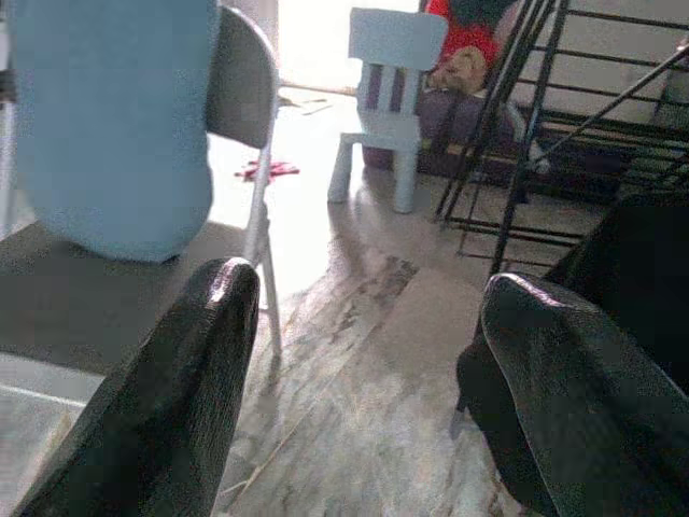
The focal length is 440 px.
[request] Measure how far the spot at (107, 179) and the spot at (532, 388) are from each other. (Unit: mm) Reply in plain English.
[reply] A straight line from the spot at (107, 179) to the spot at (532, 388) would be 638 mm long.
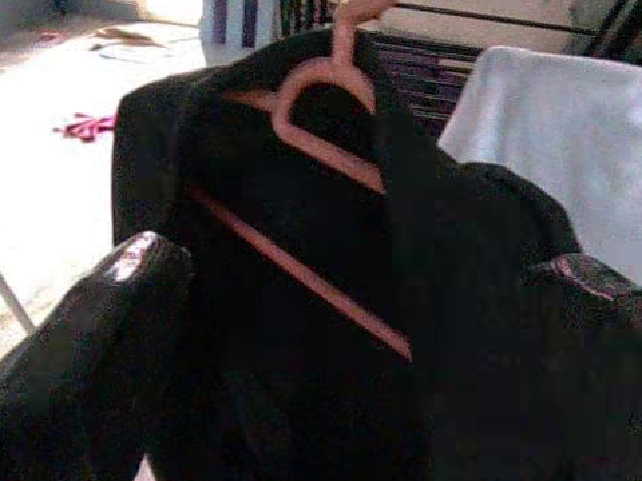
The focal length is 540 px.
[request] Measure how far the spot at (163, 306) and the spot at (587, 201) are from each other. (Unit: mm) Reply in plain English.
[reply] A straight line from the spot at (163, 306) to the spot at (587, 201) would be 286 mm long.
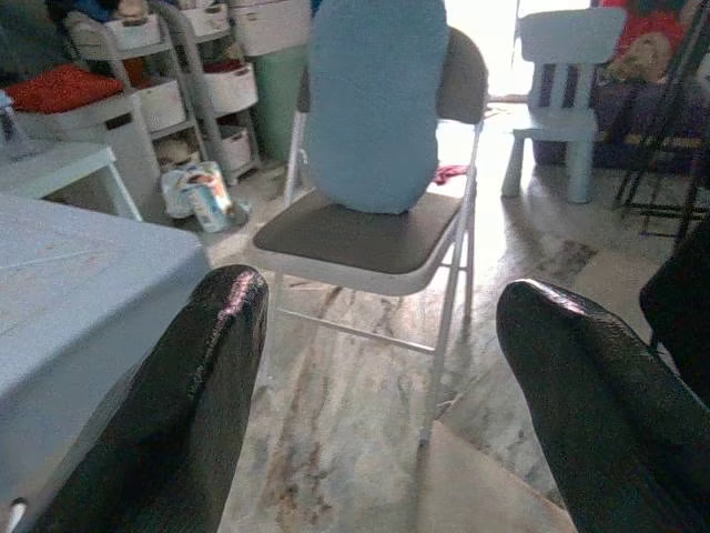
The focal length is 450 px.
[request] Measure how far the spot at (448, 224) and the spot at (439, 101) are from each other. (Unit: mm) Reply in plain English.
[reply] A straight line from the spot at (448, 224) to the spot at (439, 101) would be 240 mm long.
